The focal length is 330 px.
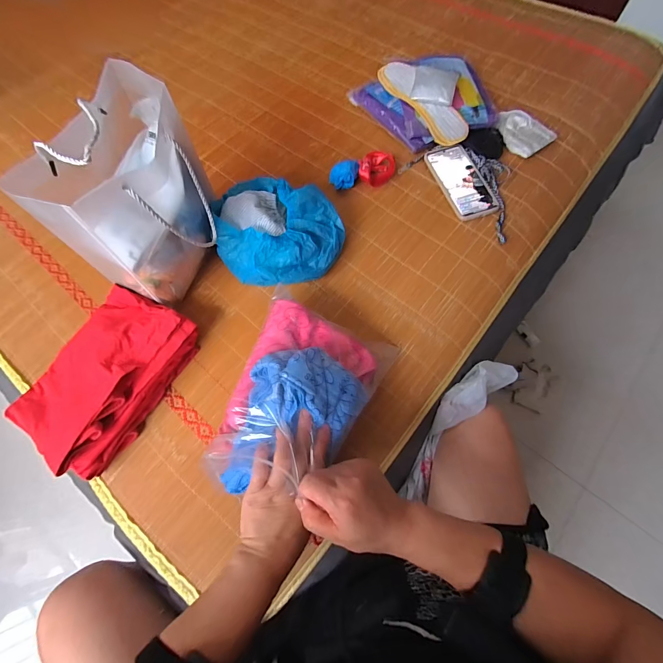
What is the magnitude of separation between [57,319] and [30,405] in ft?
0.52

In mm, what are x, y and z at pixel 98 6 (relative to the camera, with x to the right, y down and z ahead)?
(-664, -926, 947)

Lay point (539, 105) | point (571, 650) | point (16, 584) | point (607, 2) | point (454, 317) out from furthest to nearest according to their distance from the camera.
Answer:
point (16, 584) > point (607, 2) > point (539, 105) > point (454, 317) > point (571, 650)

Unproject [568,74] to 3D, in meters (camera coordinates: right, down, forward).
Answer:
(0.539, -0.585, 0.756)

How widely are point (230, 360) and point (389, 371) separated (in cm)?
24.5

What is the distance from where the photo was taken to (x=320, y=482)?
12.70 inches

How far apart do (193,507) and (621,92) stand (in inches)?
47.06

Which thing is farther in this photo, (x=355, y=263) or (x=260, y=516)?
(x=355, y=263)

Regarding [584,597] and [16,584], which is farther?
[16,584]

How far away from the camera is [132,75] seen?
396mm

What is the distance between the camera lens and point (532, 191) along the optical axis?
62.4 centimetres

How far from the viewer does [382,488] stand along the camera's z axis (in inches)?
13.65

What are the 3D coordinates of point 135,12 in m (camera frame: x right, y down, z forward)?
(-0.547, -0.889, 0.926)

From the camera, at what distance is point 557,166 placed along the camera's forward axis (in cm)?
65.5

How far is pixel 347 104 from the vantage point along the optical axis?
0.74m

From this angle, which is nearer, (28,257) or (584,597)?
(584,597)

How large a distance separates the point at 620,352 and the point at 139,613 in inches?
67.52

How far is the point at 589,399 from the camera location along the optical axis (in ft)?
4.98

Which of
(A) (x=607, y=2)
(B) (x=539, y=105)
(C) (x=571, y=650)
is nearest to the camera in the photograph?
(C) (x=571, y=650)

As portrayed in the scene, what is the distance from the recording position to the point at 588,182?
26.72 inches

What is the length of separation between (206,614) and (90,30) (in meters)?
1.33

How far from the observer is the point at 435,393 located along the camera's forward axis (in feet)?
1.70

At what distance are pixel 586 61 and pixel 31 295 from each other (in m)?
1.23
